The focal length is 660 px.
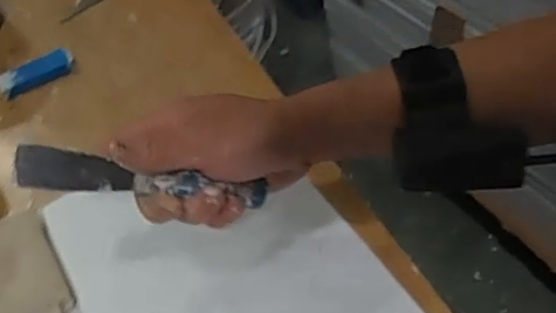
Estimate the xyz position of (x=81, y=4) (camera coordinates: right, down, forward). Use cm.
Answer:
(-20.6, -16.0, 68.5)

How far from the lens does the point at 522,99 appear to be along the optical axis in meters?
0.359

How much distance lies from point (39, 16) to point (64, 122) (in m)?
0.153

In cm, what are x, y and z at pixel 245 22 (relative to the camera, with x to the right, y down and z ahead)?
(-6.7, -27.4, 133.5)

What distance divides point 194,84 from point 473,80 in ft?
0.980

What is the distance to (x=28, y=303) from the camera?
44.8cm

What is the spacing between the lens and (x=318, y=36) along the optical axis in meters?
1.859

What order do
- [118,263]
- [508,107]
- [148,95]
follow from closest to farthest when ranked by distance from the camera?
[508,107], [118,263], [148,95]

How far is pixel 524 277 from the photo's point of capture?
48.14 inches

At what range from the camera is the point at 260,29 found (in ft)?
4.469

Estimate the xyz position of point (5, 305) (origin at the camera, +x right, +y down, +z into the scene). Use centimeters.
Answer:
(-17.8, 9.6, 44.8)

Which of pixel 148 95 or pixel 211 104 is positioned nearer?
pixel 211 104

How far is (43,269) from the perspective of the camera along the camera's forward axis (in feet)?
1.520

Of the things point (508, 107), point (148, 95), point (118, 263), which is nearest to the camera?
point (508, 107)

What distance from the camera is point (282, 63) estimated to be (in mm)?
1708

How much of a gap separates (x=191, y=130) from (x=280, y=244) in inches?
5.51

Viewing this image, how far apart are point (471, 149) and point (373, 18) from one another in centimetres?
90.5

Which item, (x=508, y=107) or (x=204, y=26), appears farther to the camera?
(x=204, y=26)

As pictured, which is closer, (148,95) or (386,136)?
(386,136)

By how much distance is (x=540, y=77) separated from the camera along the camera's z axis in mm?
358

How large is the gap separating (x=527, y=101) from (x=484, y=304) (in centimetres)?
95.8

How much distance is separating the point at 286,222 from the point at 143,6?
1.033ft

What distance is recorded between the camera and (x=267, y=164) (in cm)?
38.0
